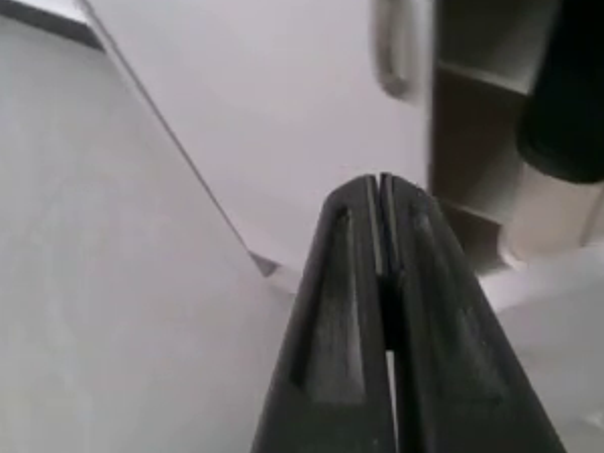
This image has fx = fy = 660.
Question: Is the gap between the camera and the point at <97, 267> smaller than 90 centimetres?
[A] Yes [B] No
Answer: B

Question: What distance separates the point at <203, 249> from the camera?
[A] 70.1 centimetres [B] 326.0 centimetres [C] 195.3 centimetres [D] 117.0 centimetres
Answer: D

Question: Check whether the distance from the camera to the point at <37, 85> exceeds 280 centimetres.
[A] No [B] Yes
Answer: A

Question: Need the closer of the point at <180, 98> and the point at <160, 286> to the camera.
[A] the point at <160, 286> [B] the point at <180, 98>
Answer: B

